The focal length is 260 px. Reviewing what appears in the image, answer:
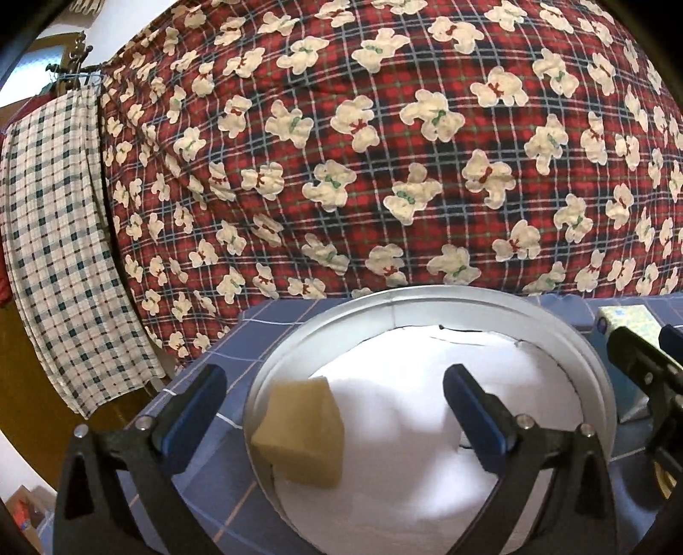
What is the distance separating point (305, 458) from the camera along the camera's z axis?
0.409 ft

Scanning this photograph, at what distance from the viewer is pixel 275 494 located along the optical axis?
0.442ft

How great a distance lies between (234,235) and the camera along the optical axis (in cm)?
46.1

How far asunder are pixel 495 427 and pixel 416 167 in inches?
11.62

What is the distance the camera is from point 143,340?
0.610 metres

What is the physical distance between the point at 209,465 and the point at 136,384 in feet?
2.231

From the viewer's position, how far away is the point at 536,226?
0.261 meters

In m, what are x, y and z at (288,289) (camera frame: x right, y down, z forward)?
(-0.083, -0.006, 0.476)

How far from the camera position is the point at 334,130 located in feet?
0.945

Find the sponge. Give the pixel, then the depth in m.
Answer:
(301, 431), 0.132 m

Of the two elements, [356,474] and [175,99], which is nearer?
[356,474]

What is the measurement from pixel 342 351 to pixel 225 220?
33.6 cm

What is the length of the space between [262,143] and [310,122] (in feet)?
0.267

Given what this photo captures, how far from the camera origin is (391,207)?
0.316 metres

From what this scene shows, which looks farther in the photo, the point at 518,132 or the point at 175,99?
the point at 175,99

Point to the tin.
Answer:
[568, 337]

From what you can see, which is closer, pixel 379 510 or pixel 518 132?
pixel 379 510

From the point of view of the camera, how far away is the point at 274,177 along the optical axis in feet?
1.130

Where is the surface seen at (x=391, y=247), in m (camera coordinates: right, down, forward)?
(0.079, -0.061, 0.348)
